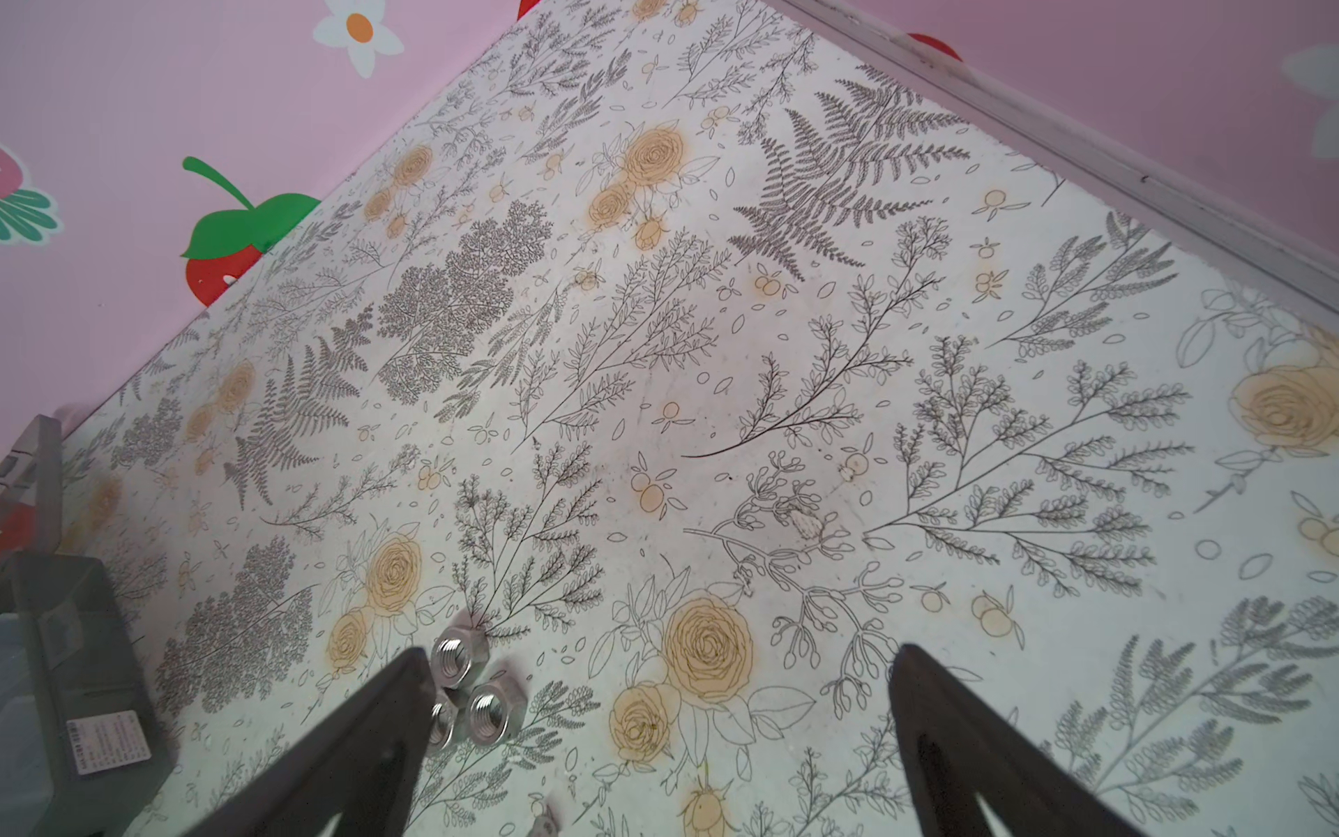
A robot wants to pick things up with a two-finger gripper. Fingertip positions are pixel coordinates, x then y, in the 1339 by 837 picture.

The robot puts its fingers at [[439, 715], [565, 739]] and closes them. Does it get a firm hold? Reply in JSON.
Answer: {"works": false, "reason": "blocked"}

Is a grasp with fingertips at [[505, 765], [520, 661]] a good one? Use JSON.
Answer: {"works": true}

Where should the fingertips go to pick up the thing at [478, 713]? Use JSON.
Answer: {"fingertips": [[489, 771], [510, 650]]}

